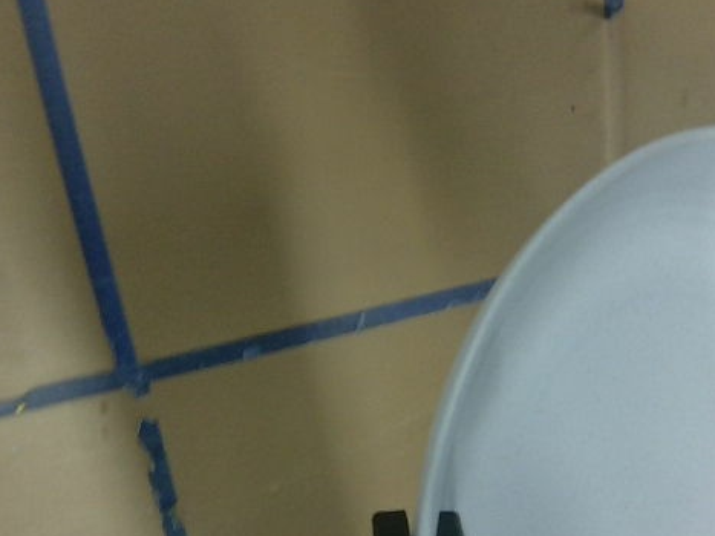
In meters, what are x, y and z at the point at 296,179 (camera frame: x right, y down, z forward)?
(-0.025, -0.036, 0.290)

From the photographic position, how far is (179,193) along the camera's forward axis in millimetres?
280

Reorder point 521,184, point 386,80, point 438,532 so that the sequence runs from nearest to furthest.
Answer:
point 438,532 → point 386,80 → point 521,184

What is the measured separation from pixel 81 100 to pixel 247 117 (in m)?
0.061

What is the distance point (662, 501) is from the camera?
0.642 feet

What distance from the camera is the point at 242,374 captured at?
11.91 inches

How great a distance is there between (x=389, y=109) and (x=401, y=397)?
0.128 metres

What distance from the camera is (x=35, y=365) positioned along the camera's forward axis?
0.924 ft

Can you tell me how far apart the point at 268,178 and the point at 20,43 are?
10.0 cm

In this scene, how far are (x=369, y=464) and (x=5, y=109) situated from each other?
0.690ft

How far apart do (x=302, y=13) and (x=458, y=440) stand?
183 mm

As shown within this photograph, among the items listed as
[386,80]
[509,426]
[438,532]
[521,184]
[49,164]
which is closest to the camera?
[438,532]

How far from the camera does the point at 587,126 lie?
1.029 ft

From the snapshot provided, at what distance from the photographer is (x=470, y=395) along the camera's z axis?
0.171 metres

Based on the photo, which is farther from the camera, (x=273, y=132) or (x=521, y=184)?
(x=521, y=184)

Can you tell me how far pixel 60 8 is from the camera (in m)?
0.258

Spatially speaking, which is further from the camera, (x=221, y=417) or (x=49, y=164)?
(x=221, y=417)

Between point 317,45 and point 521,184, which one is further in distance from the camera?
point 521,184

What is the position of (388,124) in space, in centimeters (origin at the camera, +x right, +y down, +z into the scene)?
(1.3, -5.9, 29.4)

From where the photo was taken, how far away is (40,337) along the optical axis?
0.280 metres

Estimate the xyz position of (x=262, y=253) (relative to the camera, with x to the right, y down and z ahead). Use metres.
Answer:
(-0.039, -0.006, 0.293)

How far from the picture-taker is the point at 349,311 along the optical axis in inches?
12.11

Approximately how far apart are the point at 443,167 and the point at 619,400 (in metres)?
0.142
